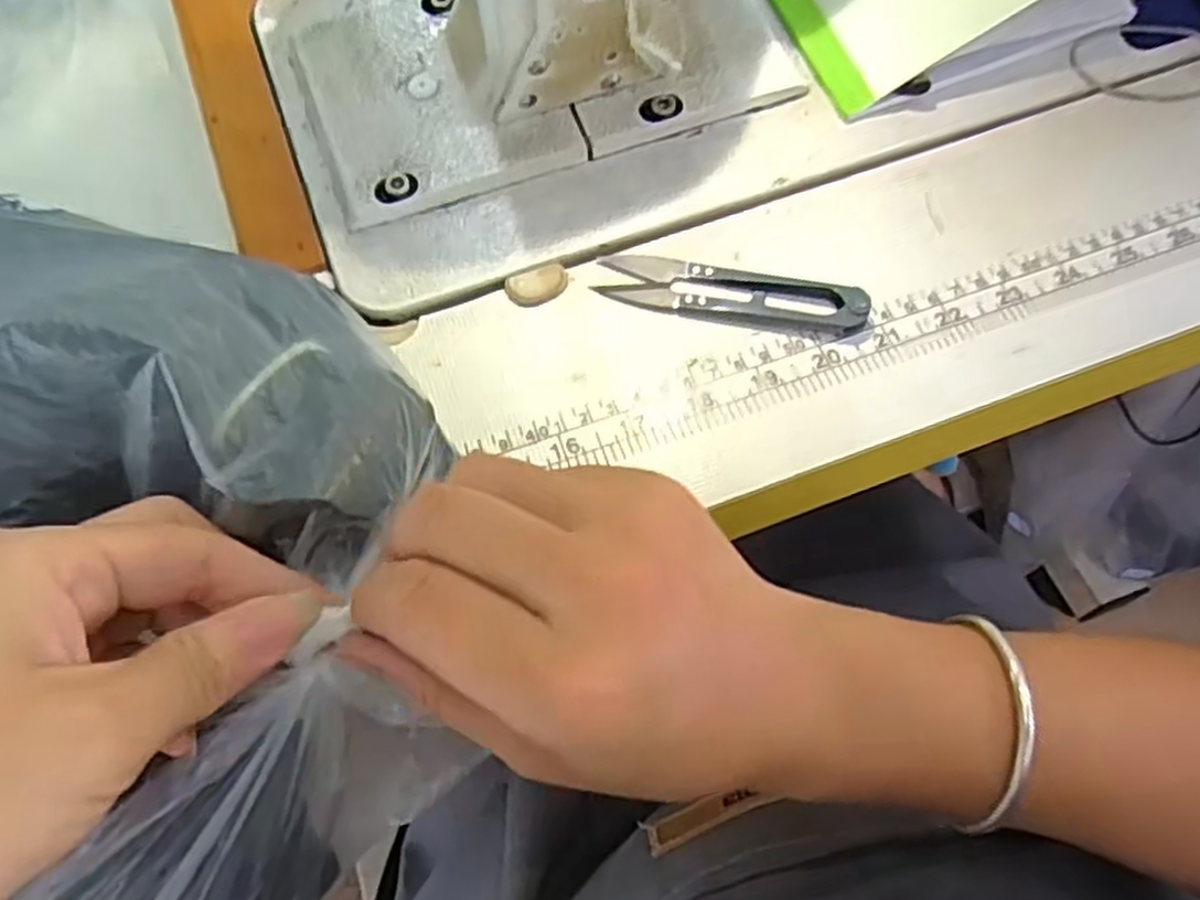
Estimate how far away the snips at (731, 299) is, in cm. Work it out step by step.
Edges: (598, 262), (870, 303)
True span ~ 10.4 cm
Span in the image = sqrt((870 - 598)**2 + (303 - 262)**2) = 275 px
Focal length ~ 830 px
Depth = focal length * true span / span in the image = 830 * 10.4 / 275 = 31.4 cm
